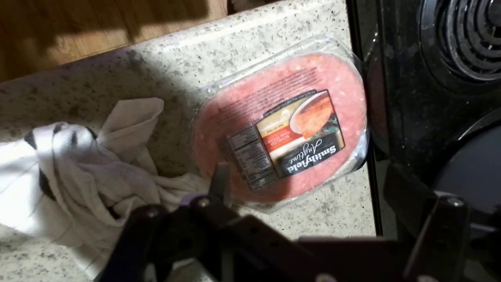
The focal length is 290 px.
I'm wondering how far the crumpled cloth @ x=86, y=169 is from the Smithfield meat package @ x=280, y=127. No need to be exact. 20 cm
What's the range from the camera to the crumpled cloth @ x=86, y=169? No need to be exact. 26 cm
Would the Smithfield meat package @ x=280, y=127 go between two walls 10 cm apart? (yes/no) no
camera to the Smithfield meat package @ x=280, y=127 distance pls
No need to be exact. 34 cm
